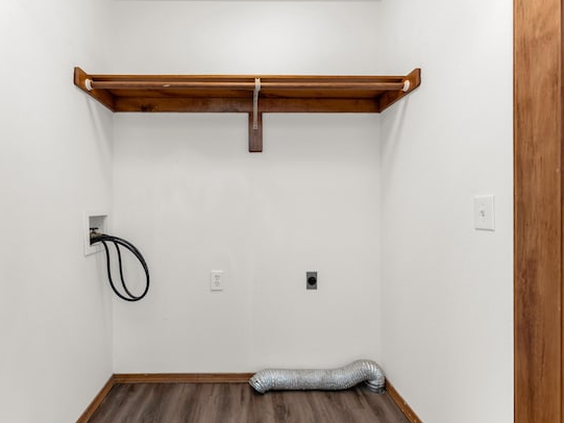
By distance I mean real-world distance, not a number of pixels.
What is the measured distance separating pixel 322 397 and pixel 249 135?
1.48 m

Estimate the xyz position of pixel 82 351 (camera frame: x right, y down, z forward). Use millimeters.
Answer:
(-923, 649, 1789)

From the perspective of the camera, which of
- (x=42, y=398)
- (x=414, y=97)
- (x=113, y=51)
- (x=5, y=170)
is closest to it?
(x=5, y=170)

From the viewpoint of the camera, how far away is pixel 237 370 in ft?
7.48

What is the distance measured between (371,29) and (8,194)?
6.71 feet

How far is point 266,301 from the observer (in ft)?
7.55

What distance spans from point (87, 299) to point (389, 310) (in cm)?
156

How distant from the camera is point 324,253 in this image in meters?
2.32

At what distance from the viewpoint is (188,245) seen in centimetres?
226

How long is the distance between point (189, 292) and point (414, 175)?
1.37 meters

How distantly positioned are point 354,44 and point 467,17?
0.99 metres

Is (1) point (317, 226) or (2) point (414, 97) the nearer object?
(2) point (414, 97)

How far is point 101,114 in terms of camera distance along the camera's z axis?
79.0 inches

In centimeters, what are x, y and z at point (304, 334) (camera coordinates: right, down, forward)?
(13, 72, 232)

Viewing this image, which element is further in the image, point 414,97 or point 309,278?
point 309,278

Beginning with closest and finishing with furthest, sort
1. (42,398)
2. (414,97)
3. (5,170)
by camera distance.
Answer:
(5,170), (42,398), (414,97)

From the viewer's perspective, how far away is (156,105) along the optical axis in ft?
7.14

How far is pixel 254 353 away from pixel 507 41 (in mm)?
1908

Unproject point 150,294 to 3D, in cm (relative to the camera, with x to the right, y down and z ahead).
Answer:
(-76, 48, 225)

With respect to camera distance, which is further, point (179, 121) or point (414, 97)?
point (179, 121)

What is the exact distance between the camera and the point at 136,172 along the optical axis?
2214 millimetres

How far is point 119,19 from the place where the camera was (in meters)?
2.20

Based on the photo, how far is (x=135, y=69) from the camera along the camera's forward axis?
2.21m
